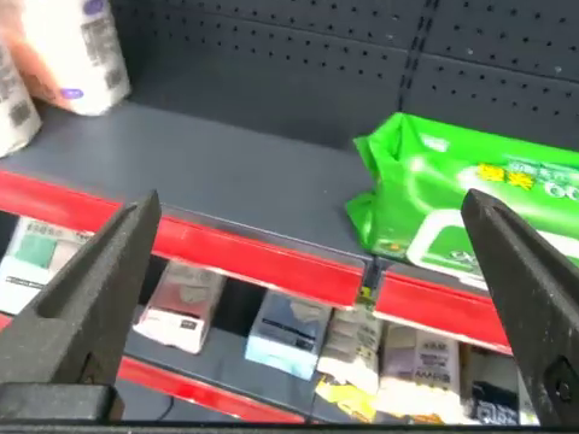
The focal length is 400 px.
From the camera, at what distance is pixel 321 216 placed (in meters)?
0.348

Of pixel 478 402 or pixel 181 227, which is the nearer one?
pixel 181 227

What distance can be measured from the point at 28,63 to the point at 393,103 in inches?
15.89

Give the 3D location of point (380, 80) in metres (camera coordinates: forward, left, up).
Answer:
(0.504, -0.114, 0.173)

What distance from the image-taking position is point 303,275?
31.9cm

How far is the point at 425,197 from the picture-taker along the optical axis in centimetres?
23.9

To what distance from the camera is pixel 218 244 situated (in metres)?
0.328

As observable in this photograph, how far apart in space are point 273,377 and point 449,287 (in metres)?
0.449

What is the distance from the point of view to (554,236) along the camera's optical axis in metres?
0.235

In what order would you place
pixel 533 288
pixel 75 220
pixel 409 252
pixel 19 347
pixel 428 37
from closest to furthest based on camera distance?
pixel 19 347
pixel 533 288
pixel 409 252
pixel 75 220
pixel 428 37

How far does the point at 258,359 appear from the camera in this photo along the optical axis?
67.2 centimetres

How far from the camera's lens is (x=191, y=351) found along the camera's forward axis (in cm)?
66.7

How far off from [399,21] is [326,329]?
1.570 ft

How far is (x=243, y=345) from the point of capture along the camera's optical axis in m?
0.694

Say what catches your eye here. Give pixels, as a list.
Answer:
- green wipes pack [521,206]

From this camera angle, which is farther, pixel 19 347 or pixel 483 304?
pixel 483 304

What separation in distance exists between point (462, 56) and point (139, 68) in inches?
15.34

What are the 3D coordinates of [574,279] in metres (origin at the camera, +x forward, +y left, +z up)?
(0.092, -0.064, -0.014)
